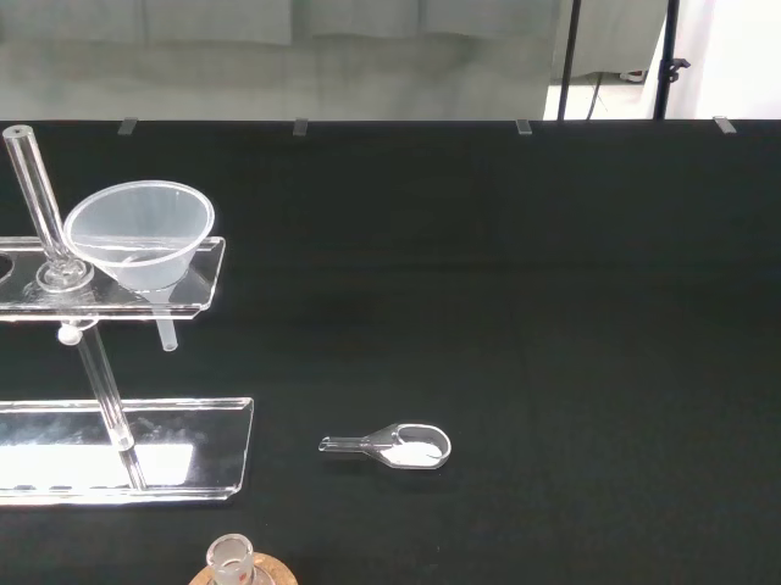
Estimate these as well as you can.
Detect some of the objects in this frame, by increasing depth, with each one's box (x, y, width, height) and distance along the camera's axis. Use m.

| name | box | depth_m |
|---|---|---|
| clear acrylic funnel stand | [0, 126, 254, 380] | 0.506 |
| plastic funnel | [65, 180, 150, 171] | 0.513 |
| clear scoop | [319, 423, 133, 46] | 0.608 |
| black tripod stand | [558, 0, 133, 121] | 1.268 |

